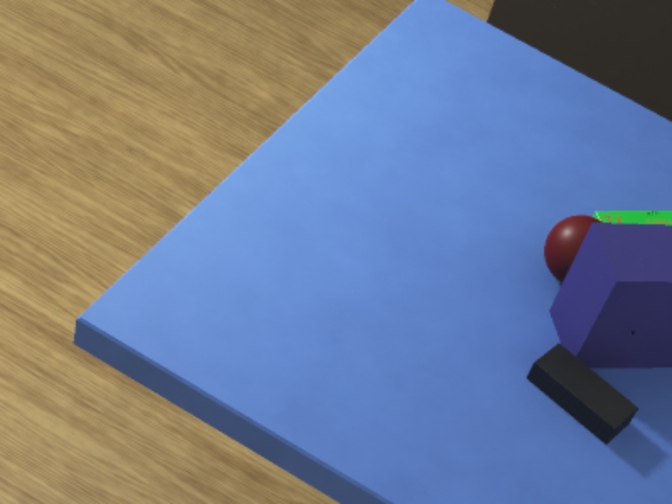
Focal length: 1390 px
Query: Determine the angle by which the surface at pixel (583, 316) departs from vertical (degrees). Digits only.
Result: 0
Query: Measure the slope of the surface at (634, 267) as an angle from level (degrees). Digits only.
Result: 0
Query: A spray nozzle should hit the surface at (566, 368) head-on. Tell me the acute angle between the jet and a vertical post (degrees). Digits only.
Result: 0
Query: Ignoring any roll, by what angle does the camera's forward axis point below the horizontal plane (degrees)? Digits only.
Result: 44
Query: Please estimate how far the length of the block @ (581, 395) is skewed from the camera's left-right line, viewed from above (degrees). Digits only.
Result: 43
